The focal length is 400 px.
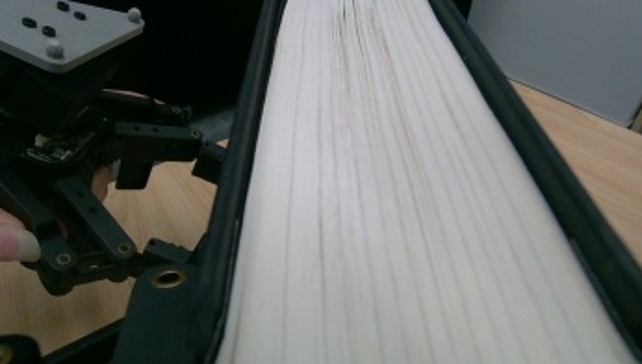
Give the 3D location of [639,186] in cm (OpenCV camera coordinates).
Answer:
(28.2, 0.4, 35.2)

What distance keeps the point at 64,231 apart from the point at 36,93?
5.8 cm

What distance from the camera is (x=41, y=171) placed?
17.5 centimetres

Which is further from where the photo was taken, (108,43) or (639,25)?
(639,25)

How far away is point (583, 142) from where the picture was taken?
0.406 m

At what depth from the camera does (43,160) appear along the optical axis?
174 millimetres

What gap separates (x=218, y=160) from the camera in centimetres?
24.3

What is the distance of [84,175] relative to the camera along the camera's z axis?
0.621 ft

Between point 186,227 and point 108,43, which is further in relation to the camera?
point 186,227

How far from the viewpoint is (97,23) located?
0.576 feet

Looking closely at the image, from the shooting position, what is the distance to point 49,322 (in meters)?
0.268

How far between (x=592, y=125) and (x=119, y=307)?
0.479 metres

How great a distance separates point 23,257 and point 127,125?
87 millimetres

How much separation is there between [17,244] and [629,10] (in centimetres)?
157.9

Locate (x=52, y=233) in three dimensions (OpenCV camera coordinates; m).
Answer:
(-0.109, 0.021, 0.163)

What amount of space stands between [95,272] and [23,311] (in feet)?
0.542

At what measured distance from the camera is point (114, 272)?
0.550 feet

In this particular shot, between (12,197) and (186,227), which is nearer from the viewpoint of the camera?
(12,197)

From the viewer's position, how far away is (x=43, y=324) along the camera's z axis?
0.267 m

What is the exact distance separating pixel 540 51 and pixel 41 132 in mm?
1655

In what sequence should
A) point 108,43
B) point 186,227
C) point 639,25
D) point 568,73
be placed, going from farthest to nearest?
1. point 568,73
2. point 639,25
3. point 186,227
4. point 108,43

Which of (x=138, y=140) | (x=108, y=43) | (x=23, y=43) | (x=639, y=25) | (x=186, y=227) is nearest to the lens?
(x=23, y=43)

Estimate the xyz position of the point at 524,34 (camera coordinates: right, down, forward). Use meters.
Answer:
(0.757, -0.550, 1.486)
